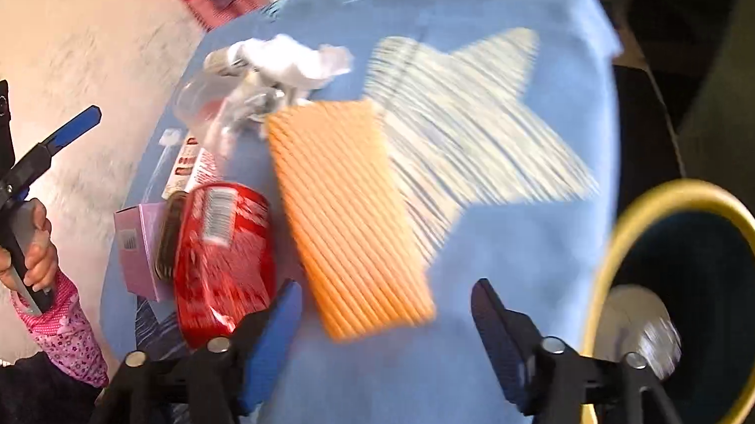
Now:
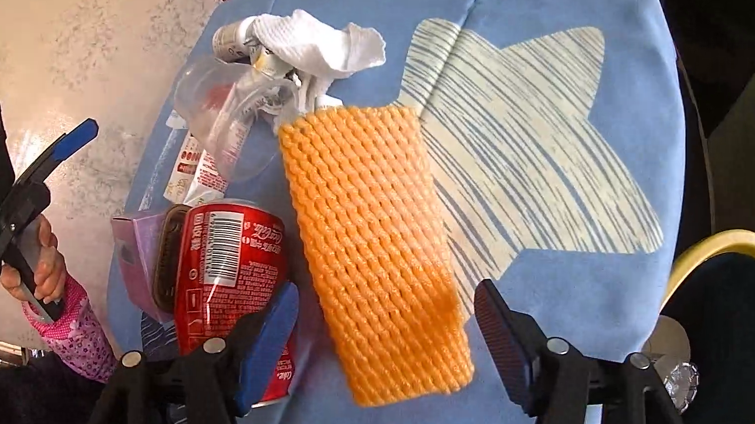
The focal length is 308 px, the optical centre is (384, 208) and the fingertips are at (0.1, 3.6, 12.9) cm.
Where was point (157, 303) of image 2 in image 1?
[158, 277]
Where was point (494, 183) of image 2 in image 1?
[441, 157]
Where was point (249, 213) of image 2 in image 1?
[241, 190]
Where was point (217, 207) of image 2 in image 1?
[215, 186]
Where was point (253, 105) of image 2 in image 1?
[243, 115]
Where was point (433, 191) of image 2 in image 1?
[388, 162]
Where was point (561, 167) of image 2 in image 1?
[496, 139]
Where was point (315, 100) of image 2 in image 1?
[295, 103]
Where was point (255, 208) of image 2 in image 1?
[246, 187]
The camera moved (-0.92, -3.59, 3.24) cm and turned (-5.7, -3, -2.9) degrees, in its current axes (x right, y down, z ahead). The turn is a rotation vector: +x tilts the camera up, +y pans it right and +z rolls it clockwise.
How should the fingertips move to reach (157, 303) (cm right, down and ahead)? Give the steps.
In image 1: (158, 277)
Lens distortion: too large to triangulate
Estimated depth ≈ 15.3 cm
Right of the camera ≈ -14.9 cm
Down from the camera ≈ 6.3 cm
From the fingertips = (right, down, depth) - fingertips = (-14.9, 6.3, 15.3) - (0.1, 3.6, 12.9) = (-15.0, 2.7, 2.4) cm
Would closing now pinch that exact spot? no
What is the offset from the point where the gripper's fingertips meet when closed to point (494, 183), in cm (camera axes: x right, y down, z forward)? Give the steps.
In image 1: (441, 157)
Lens distortion: small
With the camera's turn undone = (441, 157) rotated by (5.7, 3, 2.9) degrees = (463, 128)
Shift in y = 128 - 183 = -55 px
Pixels from centre = 128 - 208 = -80 px
Depth = (focal length * move down - pixels from centre * move ahead) / shift = (308 * (-3.59) - (-80) * 3.24) / (-55) = (-1105.72 - (-259.2)) / (-55) = -846.52 / (-55) = 15.4 cm
Right of the camera ≈ 5.8 cm
Down from the camera ≈ -1.3 cm
From the fingertips = (right, down, depth) - fingertips = (5.8, -1.3, 15.4) - (0.1, 3.6, 12.9) = (5.7, -4.9, 2.5) cm
Would closing now pinch that exact spot? no
